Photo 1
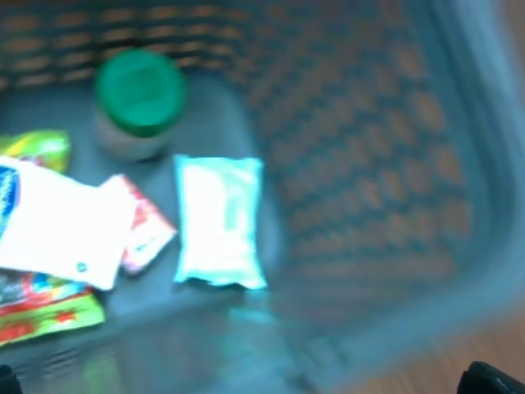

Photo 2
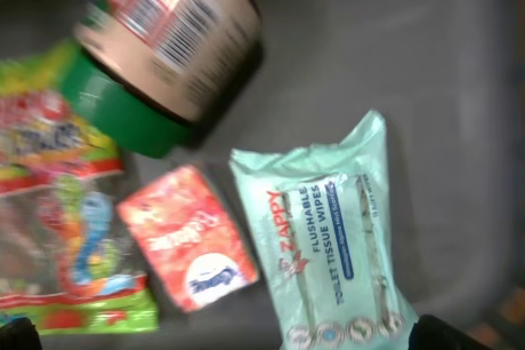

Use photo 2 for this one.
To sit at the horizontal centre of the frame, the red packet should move right.
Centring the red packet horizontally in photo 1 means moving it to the right.
